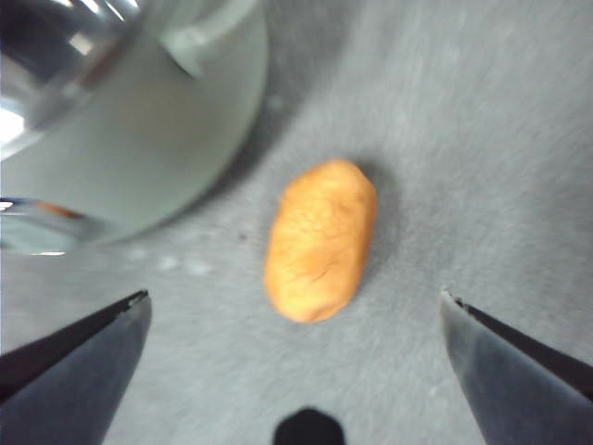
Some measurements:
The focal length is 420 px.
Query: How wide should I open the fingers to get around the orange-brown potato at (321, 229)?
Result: Roughly 5.2cm
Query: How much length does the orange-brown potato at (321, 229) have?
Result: Roughly 9.0cm
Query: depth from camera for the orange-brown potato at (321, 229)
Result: Roughly 21.3cm
